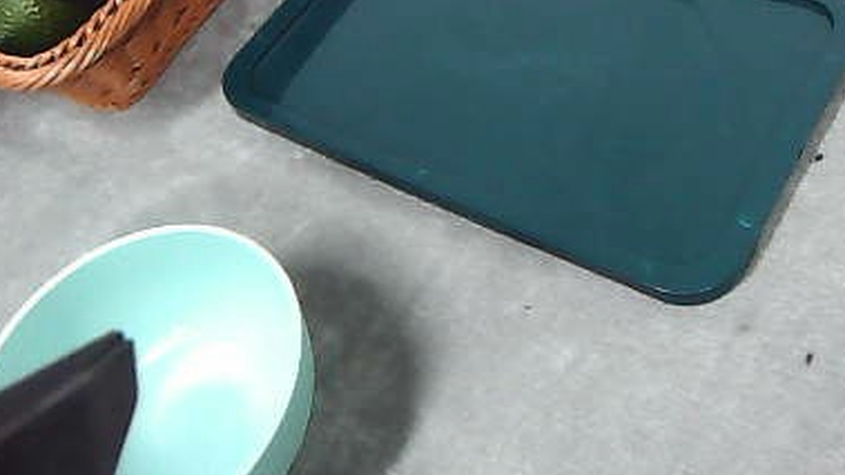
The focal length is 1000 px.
Query: Suppose the avocado gets bumped rightward in the photo. Does that move it toward the centre?
Result: yes
Query: Of right or left, which half of the picture lacks the part of the dark tray seen at <554, 81>?
Result: left
